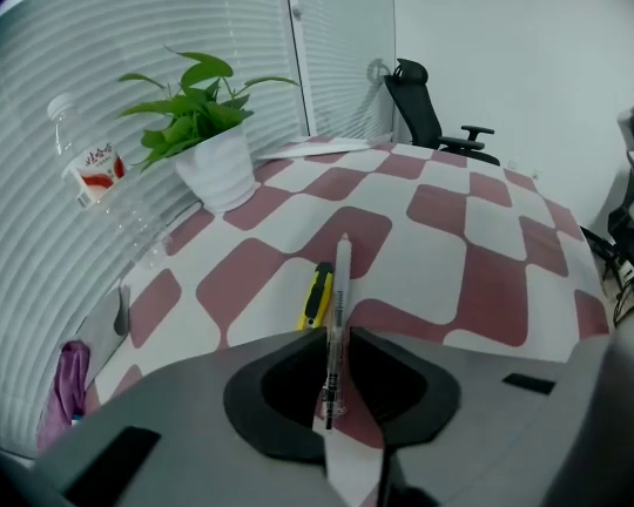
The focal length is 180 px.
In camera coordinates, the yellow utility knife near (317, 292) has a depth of 12.6 cm.
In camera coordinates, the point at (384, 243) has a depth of 15.4 cm.
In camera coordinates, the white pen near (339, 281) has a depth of 13.2 cm.
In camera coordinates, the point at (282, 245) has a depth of 17.5 cm.
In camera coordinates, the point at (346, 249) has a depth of 14.9 cm.
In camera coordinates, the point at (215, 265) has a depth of 17.5 cm.
